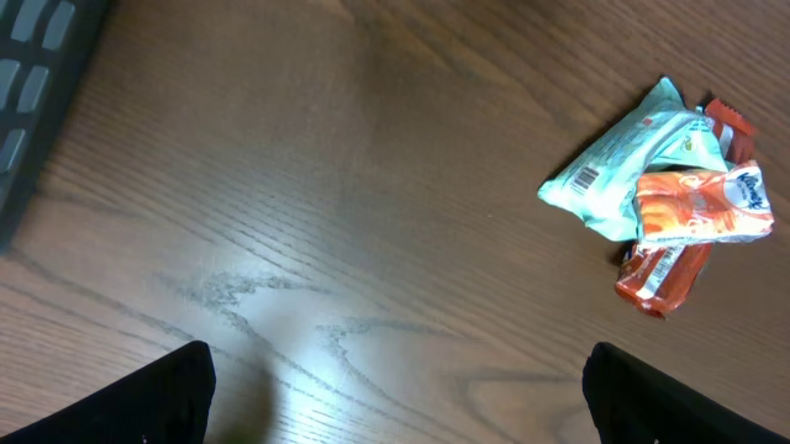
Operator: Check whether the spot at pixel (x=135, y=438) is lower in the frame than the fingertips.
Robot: Yes.
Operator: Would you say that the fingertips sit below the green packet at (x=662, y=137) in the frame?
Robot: Yes.
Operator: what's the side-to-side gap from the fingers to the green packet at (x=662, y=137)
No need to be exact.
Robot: Right: 7in.
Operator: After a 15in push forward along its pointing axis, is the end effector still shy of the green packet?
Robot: No.
